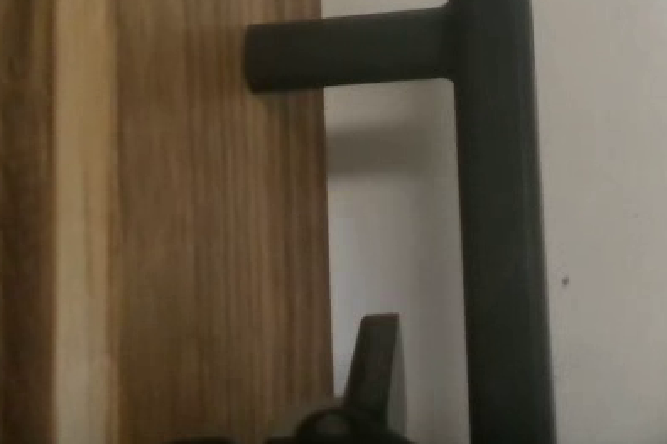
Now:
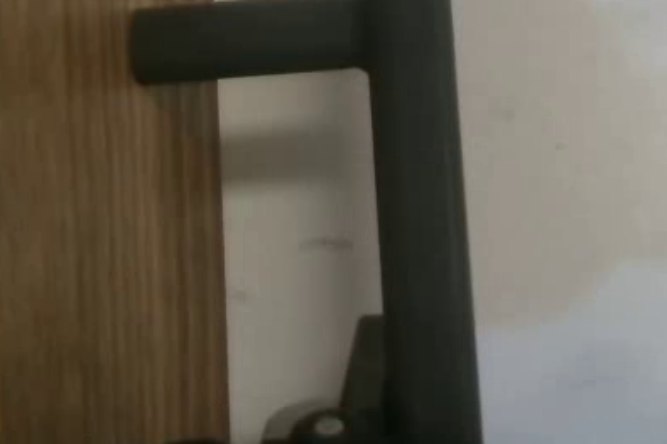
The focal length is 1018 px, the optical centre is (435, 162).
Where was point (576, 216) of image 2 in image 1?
out of view
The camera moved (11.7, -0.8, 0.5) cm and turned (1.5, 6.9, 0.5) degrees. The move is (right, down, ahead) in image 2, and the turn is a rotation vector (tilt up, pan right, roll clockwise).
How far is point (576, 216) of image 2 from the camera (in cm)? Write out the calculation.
Match in image 1: out of view, so can't triangulate
Depth ≈ 23.5 cm
